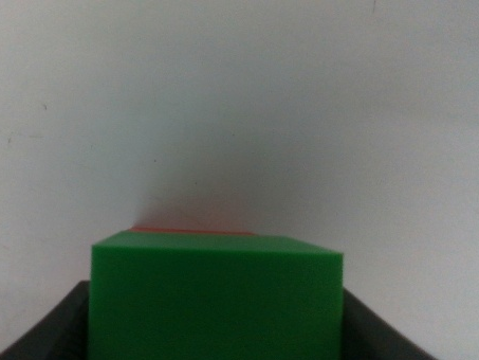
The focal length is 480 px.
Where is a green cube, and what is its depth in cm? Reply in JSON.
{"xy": [216, 310], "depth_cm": 10.2}
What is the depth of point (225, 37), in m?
0.197
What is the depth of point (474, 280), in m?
0.200
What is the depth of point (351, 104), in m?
0.200
